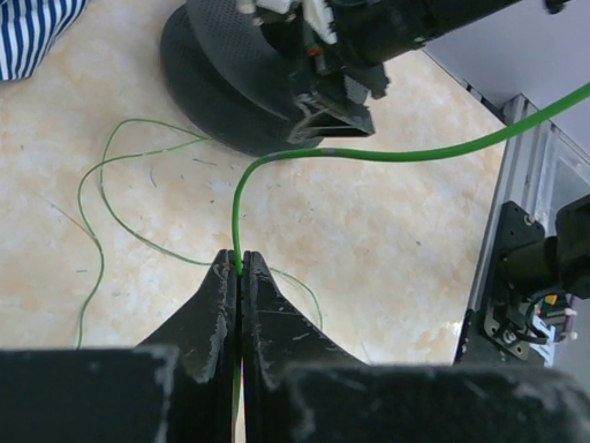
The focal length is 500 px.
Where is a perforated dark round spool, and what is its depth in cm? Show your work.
Pixel: (220, 112)
Endpoints: (162, 37), (275, 150)
Size in pixels = sqrt((275 - 162)^2 + (150 - 37)^2) = 160 px
Actual size ≈ 15.1 cm
Distance from the camera = focal length * actual size / size in pixels = 500 * 15.1 / 160 = 47.2 cm
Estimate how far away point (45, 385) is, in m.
0.032
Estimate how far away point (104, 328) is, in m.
0.376
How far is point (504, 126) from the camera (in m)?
0.717
